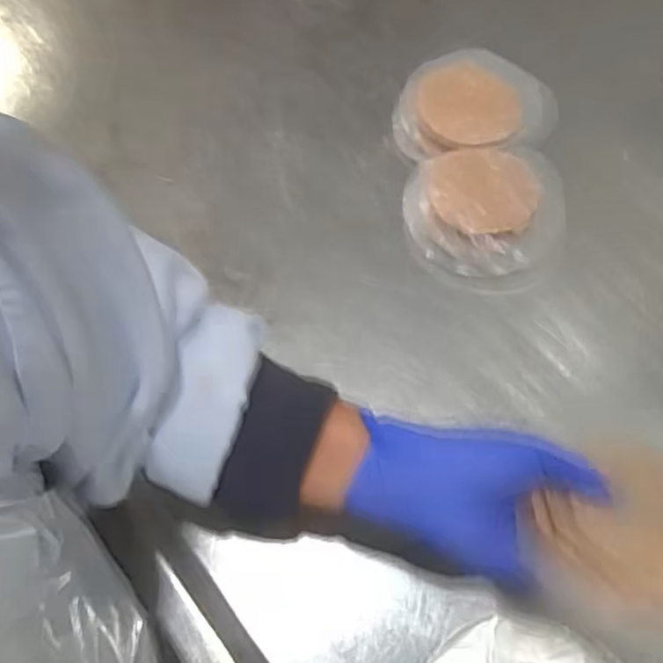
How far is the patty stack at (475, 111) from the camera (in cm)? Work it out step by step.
Endpoints: (391, 123), (556, 101)
Actual span ≈ 15.1 cm
Apparent span = √((556 − 391)² + (123 − 101)²) = 166 px
Focal length ≈ 650 px
Distance from the camera = focal length × actual span ÷ apparent span = 650 × 15.1 ÷ 166 = 59.1 cm
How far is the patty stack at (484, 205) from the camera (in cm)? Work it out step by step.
Endpoints: (402, 213), (565, 213)
Actual span ≈ 13.6 cm
Apparent span = 565 − 402 = 163 px
Distance from the camera = focal length × actual span ÷ apparent span = 650 × 13.6 ÷ 163 = 54.2 cm
